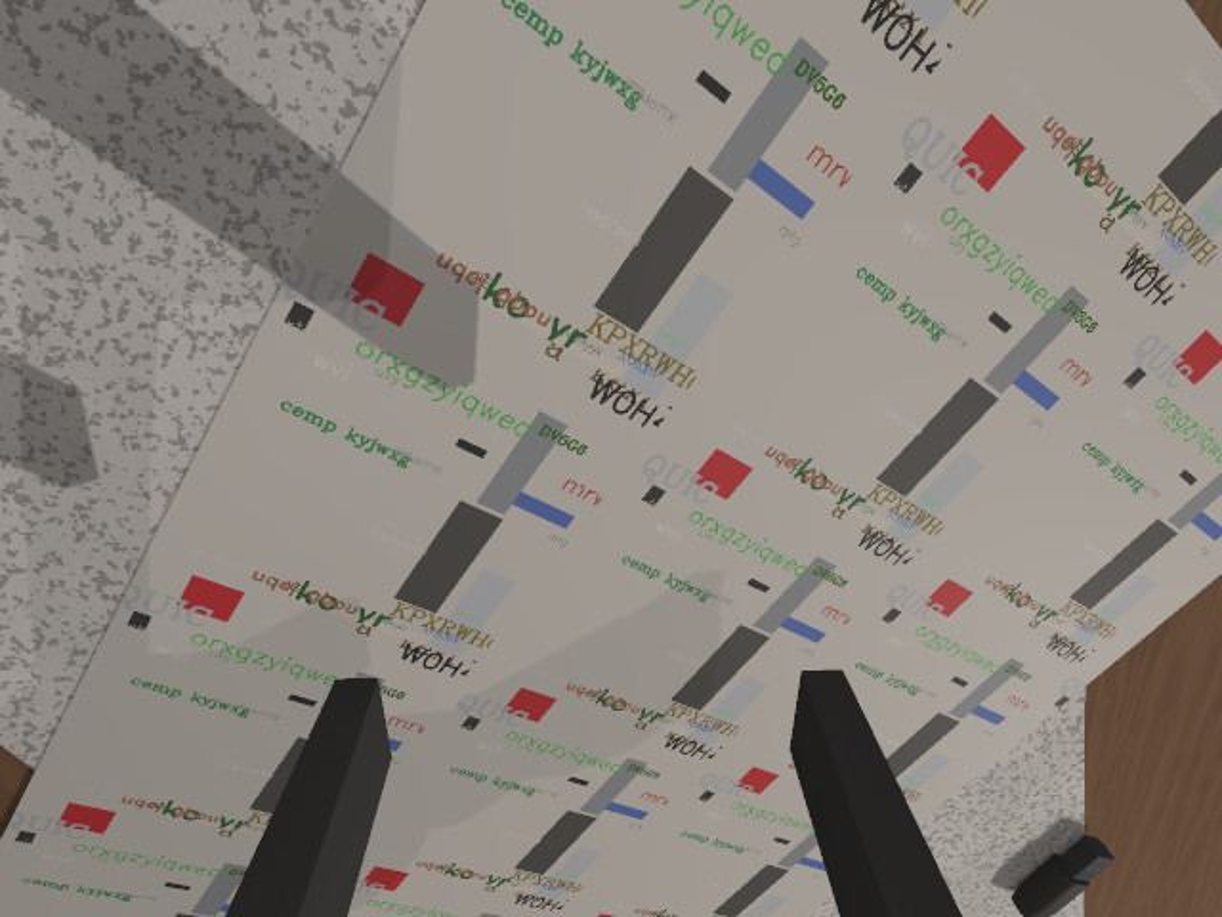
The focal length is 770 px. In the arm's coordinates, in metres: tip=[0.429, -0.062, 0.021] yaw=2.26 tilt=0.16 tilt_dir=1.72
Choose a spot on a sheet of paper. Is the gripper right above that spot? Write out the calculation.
Sheet of paper: pixel (674, 451)
Spot straight below the gripper: (565, 574)
Gap right in the picture ≈ 0.020 m
Gap up in the picture ≈ 0.026 m
Picture right, in the arm's axes = (cos(yaw), sin(yaw)) = (cos(2.26), sin(2.26)) = (-0.636, 0.772)
Picture up, in the arm's axes = (-sin(yaw), cos(yaw)) = (-0.772, -0.636)
Move = gap right × picture right + gap up × picture up = 0.020 × (-0.636, 0.772) + 0.026 × (-0.772, -0.636) = (-0.033, -0.001) m
Goal = tip + move = (0.429, -0.062) + (-0.033, -0.001) = (0.396, -0.063) m
Distance to move = √((-0.033)² + (-0.001)²) = 0.033 m
Lined up (within 0.02 m)? 0.033 ≥ 0.02, so no
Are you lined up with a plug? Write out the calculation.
Plug: pixel (1062, 877)
Spot straight below the gripper: (565, 574)
Gap right in the picture ≈ 0.150 m
Gap up in the picture ≈ -0.135 m
Picture right, in the arm's axes = (cos(yaw), sin(yaw)) = (cos(2.26), sin(2.26)) = (-0.636, 0.772)
Picture up, in the arm's axes = (-sin(yaw), cos(yaw)) = (-0.772, -0.636)
Move = gap right × picture right + gap up × picture up = 0.150 × (-0.636, 0.772) + (-0.135) × (-0.772, -0.636) = (0.009, 0.202) m
Goal = tip + move = (0.429, -0.062) + (0.009, 0.202) = (0.438, 0.140) m
Distance to move = √(0.009² + 0.202²) = 0.202 m
Lined up (within 0.02 m)? 0.202 ≥ 0.02, so no
